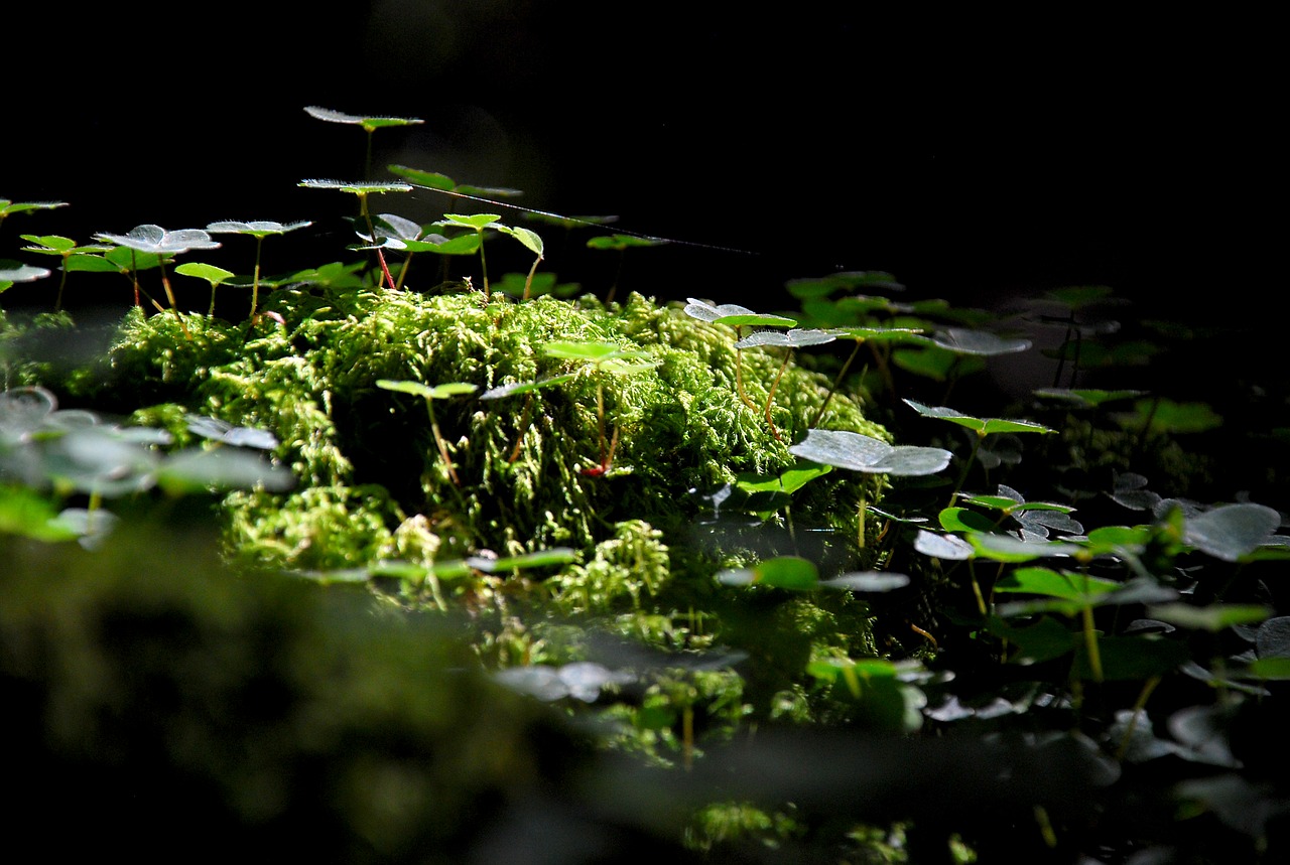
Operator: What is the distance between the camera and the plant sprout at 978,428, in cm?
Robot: 15.1 centimetres
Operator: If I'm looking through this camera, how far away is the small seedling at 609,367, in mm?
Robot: 154 millimetres
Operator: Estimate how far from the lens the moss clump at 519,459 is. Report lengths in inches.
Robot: 5.8 inches
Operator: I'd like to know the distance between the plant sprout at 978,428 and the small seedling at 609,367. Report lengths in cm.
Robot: 7.2 centimetres
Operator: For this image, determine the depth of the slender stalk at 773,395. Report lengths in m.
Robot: 0.177 metres
